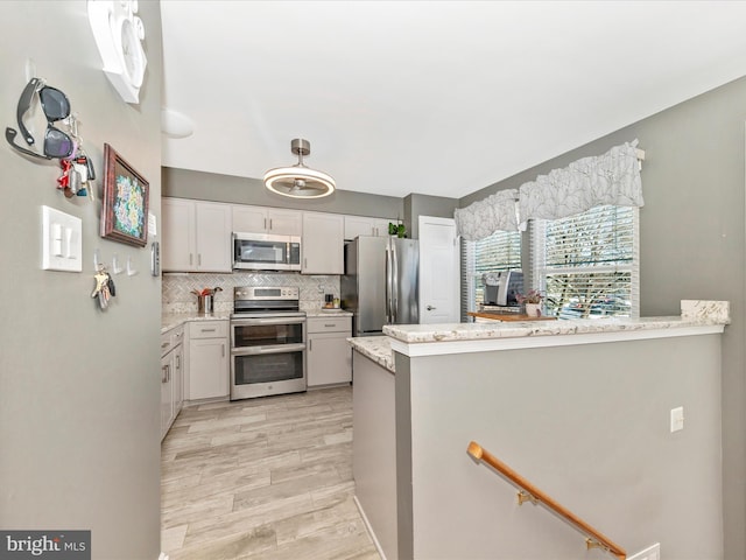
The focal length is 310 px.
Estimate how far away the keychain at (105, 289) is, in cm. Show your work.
Opposite edges: (106, 270), (100, 310)
Actual size ≈ 12.0 cm
Apparent size = √((106 - 100)² + (310 - 270)²) = 40 px
Depth = focal length · actual size / apparent size = 310 · 12.0 / 40 = 93.0 cm
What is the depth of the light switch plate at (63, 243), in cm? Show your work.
Opposite edges: (60, 210), (60, 271)
Actual size ≈ 14.0 cm
Apparent size = 271 - 210 = 61 px
Depth = focal length · actual size / apparent size = 310 · 14.0 / 61 = 71.1 cm
